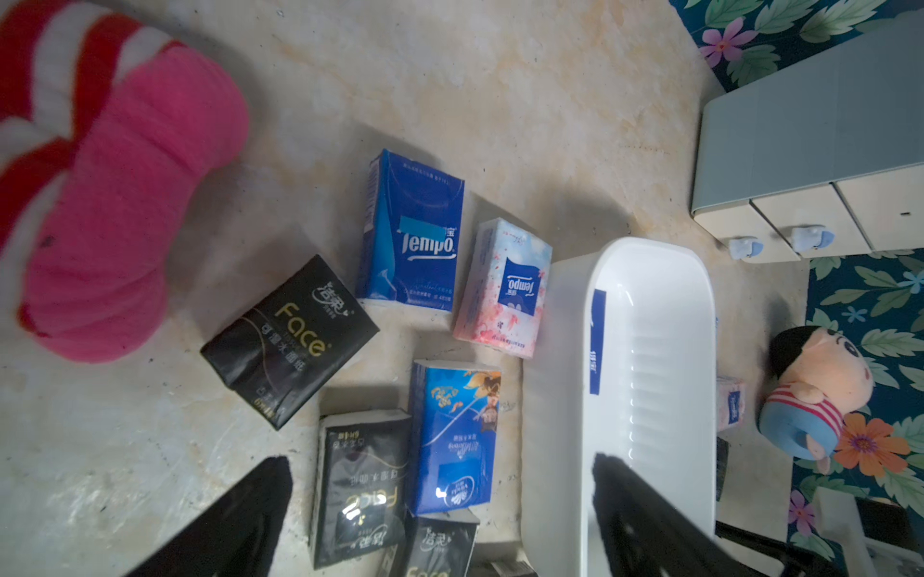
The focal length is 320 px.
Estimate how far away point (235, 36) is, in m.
0.16
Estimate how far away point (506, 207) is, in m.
0.24
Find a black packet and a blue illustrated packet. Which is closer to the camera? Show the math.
Black packet: at (296, 337), depth ≈ 14.5 cm
Blue illustrated packet: at (454, 389), depth ≈ 18.0 cm
Comparison: 14.5 < 18.0
Answer: black packet
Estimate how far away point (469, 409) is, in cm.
18.4
